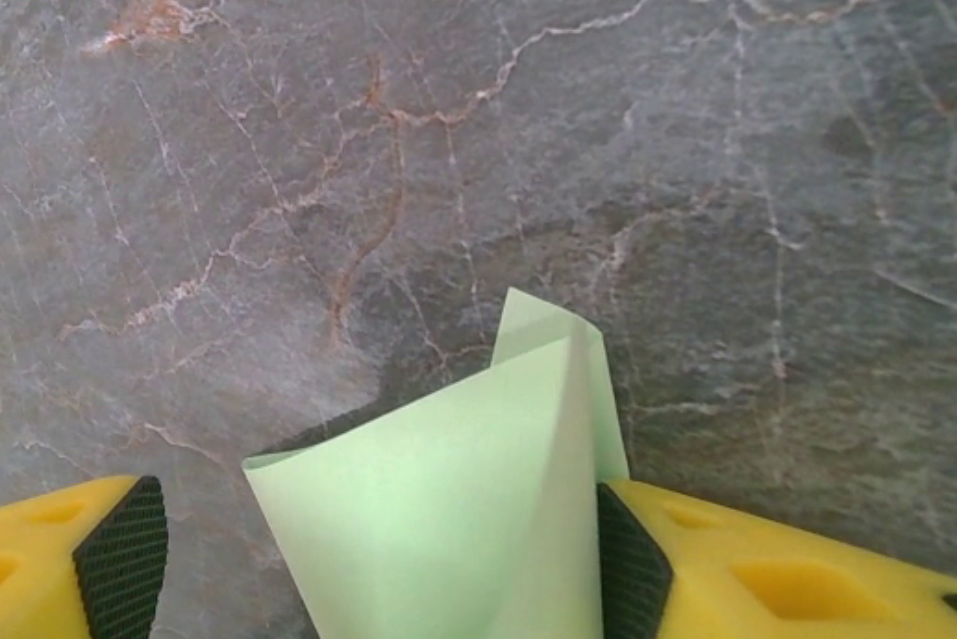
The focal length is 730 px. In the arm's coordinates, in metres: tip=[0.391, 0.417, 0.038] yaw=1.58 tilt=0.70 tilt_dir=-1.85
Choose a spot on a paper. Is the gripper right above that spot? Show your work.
Paper: at (435, 534)
Where the gripper would land: (442, 456)
Gap right in the image ≈ 0.000 m
Gap up in the image ≈ -0.013 m
Image right, in the arm's axes = (cos(yaw), sin(yaw)) = (cos(1.58), sin(1.58)) = (-0.009, 1.000)
Image up, in the arm's axes = (-sin(yaw), cos(yaw)) = (-1.000, -0.009)
Move = gap right × image right + gap up × image up = 0.000 × (-0.009, 1.000) + (-0.013) × (-1.000, -0.009) = (0.013, 0.000) m
New position = tip + move = (0.391, 0.417) + (0.013, 0.000) = (0.404, 0.417) m
Distance to move = √(0.013² + 0.000²) = 0.013 m
Lined up (within 0.02 m)? 0.013 < 0.02, so yes
